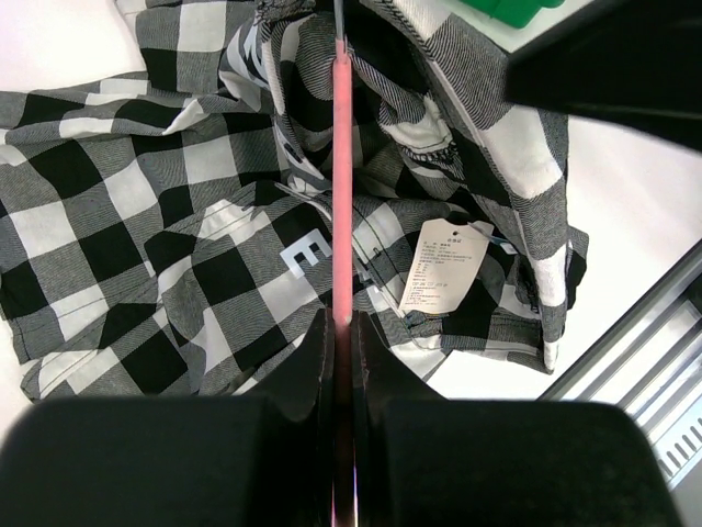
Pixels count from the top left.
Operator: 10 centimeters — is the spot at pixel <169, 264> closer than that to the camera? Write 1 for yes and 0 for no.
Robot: 0
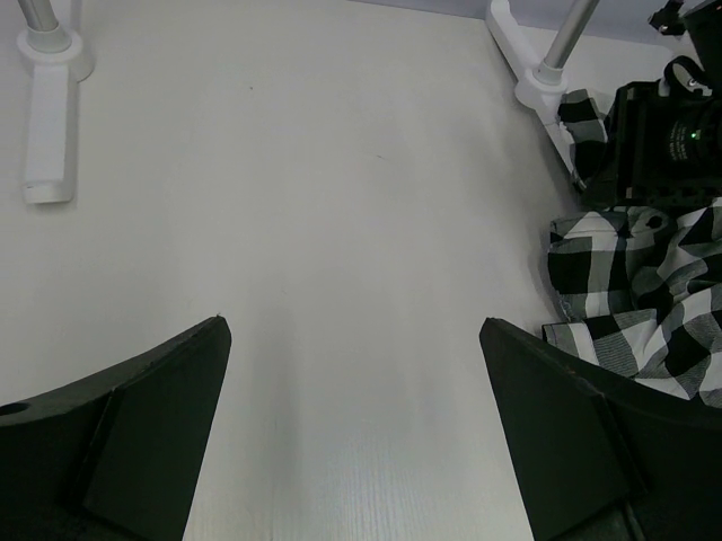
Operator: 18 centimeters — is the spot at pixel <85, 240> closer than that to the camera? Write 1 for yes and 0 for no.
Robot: 0
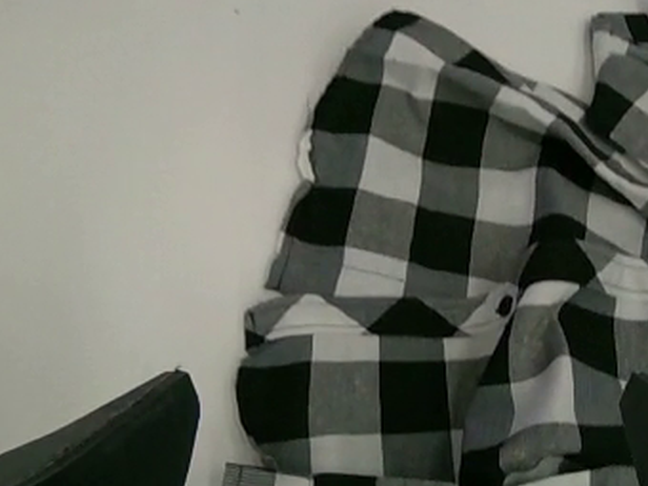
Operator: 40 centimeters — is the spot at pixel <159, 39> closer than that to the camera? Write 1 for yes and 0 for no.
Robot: 0
